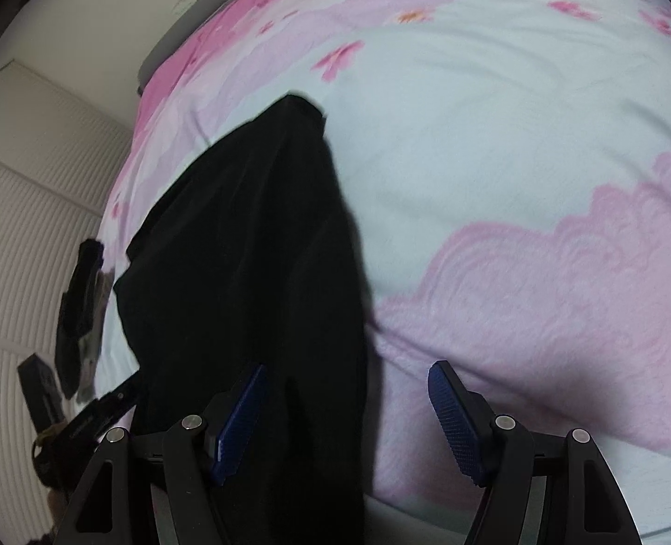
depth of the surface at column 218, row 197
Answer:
Around 215 mm.
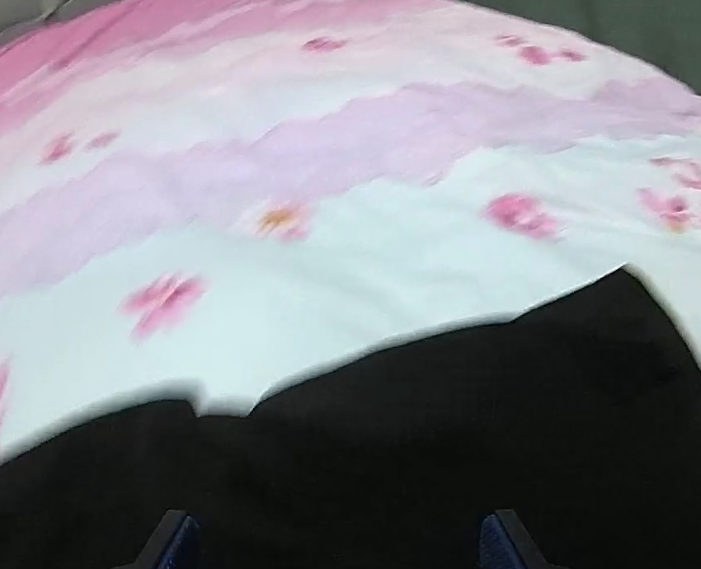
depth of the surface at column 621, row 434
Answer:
Around 175 mm.
